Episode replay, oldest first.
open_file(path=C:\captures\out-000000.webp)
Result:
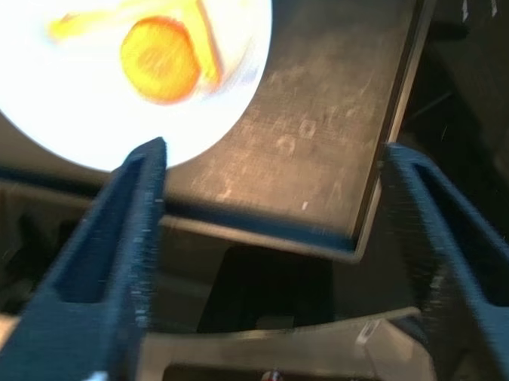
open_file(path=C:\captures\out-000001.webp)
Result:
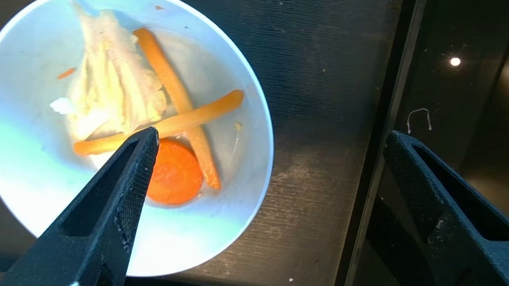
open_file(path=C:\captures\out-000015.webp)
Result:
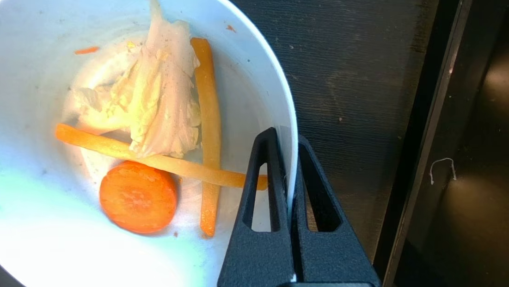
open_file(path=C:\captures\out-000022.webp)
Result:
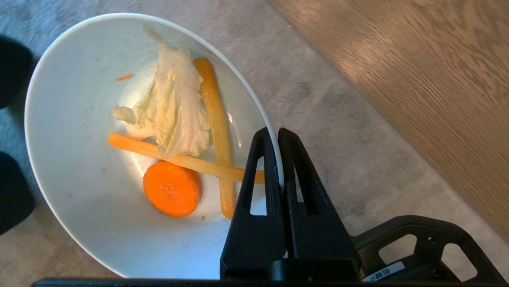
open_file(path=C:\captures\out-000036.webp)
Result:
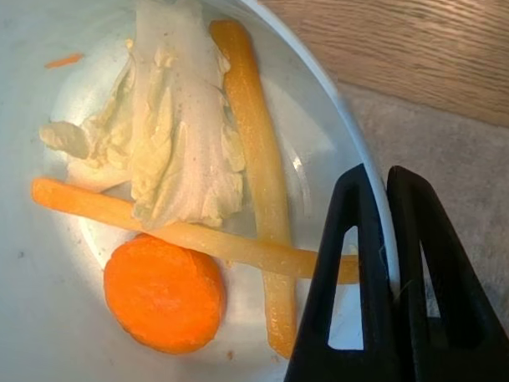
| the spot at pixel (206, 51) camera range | 13.1 centimetres |
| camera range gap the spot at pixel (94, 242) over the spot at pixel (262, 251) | 2.8 centimetres |
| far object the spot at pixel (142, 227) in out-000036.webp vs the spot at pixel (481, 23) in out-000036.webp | The spot at pixel (481, 23) in out-000036.webp |
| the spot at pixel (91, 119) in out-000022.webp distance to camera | 14.2 centimetres |
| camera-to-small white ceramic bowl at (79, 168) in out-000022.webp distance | 13.8 centimetres |
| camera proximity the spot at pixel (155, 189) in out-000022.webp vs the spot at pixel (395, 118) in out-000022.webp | The spot at pixel (155, 189) in out-000022.webp |
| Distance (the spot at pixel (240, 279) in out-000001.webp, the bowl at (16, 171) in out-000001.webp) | 13.5 centimetres |
